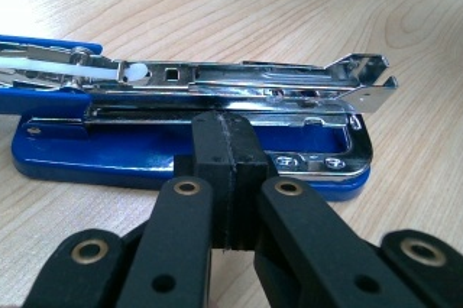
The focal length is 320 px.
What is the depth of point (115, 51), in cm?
15.5
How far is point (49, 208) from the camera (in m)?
0.109
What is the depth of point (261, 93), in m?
0.107
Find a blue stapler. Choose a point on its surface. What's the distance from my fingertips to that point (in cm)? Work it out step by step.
Where the fingertips would meet: pixel (213, 155), depth ≈ 11.4 cm
Blue stapler: pixel (106, 109), depth ≈ 10.6 cm
Ahead = object depth - fingertip depth = 10.6 - 11.4 = -0.8 cm
Right of the fingertips ≈ -3.7 cm
Down from the fingertips ≈ -1.6 cm
Straight-line distance = √(ahead² + right² + down²) = √((-0.8)² + (-3.7)² + (-1.6)²) = 4.1 cm
